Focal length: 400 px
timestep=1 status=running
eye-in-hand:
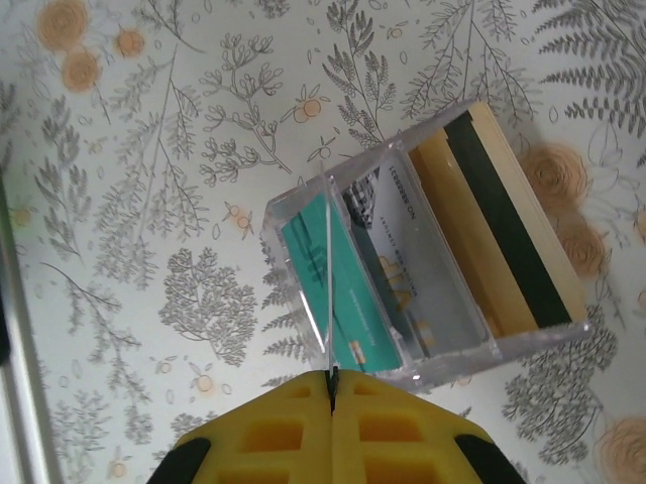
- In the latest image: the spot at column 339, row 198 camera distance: 0.177 m
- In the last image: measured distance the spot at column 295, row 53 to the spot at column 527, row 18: 0.136 m
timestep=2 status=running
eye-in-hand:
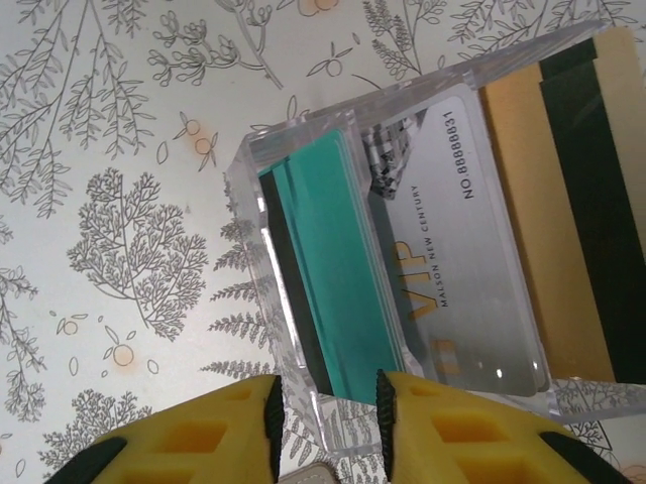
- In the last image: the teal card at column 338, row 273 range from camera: 0.127 m
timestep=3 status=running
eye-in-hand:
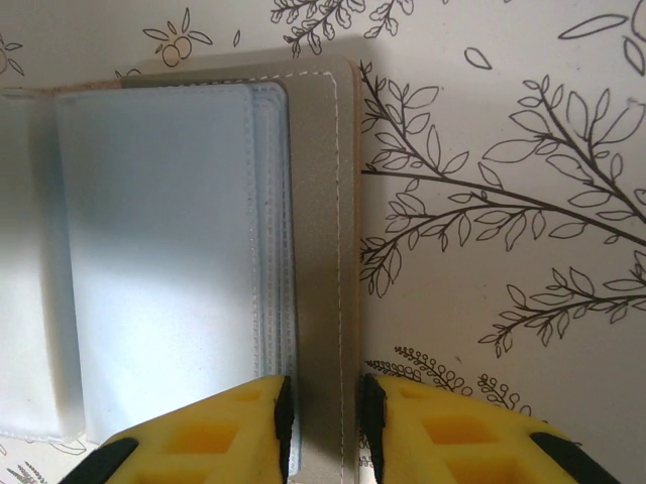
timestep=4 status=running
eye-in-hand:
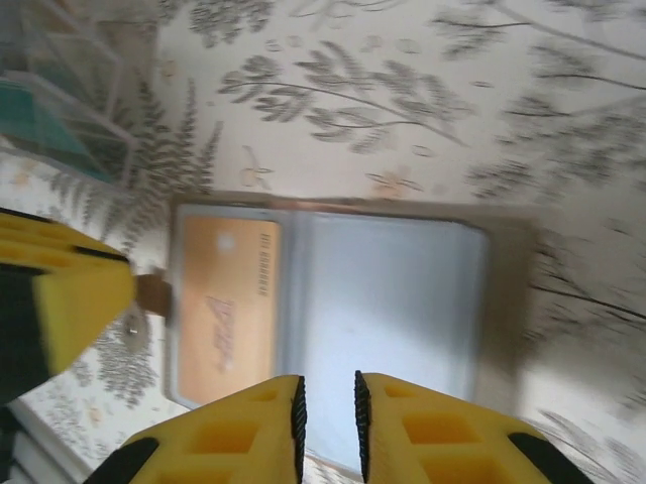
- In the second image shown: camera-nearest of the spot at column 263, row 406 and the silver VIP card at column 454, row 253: The spot at column 263, row 406
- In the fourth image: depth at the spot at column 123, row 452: 0.061 m
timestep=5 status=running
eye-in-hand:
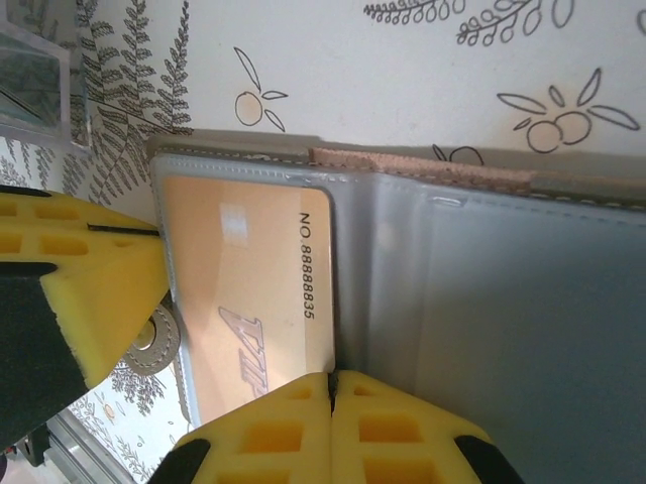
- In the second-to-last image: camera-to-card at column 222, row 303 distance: 0.173 m
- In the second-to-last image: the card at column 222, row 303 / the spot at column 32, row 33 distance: 0.135 m
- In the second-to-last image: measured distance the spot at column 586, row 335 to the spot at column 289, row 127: 0.127 m
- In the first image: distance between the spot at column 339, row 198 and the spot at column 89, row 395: 0.195 m
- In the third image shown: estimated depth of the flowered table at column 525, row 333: 0.078 m
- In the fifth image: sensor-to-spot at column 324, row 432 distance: 0.065 m
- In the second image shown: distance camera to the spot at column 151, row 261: 0.166 m
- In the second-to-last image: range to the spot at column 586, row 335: 0.116 m
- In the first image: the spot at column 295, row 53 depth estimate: 0.242 m
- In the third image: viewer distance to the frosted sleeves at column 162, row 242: 0.091 m
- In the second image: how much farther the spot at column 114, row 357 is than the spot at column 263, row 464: 0.090 m
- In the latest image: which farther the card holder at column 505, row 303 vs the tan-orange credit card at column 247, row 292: The tan-orange credit card
